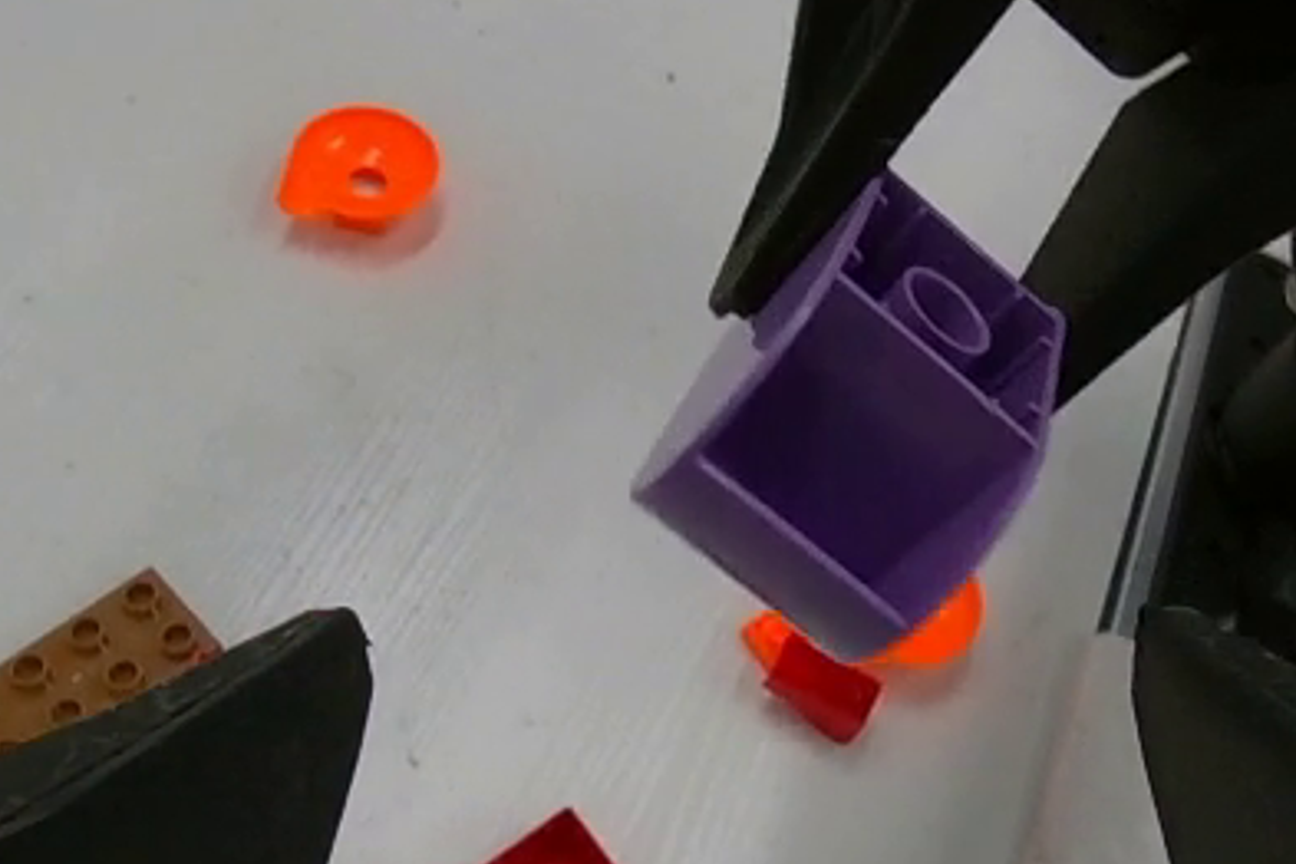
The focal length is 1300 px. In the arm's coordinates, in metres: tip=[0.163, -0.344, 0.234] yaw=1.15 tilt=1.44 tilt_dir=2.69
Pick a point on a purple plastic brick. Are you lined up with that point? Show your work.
Purple plastic brick: at (852, 453)
Where the gripper would land if lowered vertically: (740, 637)
Gap right in the picture ≈ 0.009 m
Gap up in the picture ≈ 0.016 m
Picture right, in the arm's axes = (cos(yaw), sin(yaw)) = (cos(1.15), sin(1.15)) = (0.408, 0.913)
Picture up, in the arm's axes = (-sin(yaw), cos(yaw)) = (-0.913, 0.408)
Move = gap right × picture right + gap up × picture up = 0.009 × (0.408, 0.913) + 0.016 × (-0.913, 0.408) = (-0.011, 0.015) m
Target = tip + move = (0.163, -0.344) + (-0.011, 0.015) = (0.152, -0.329) m
Length of the move = √((-0.011)² + 0.015²) = 0.019 m
Lined up (within 0.02 m)? 0.019 < 0.02, so yes
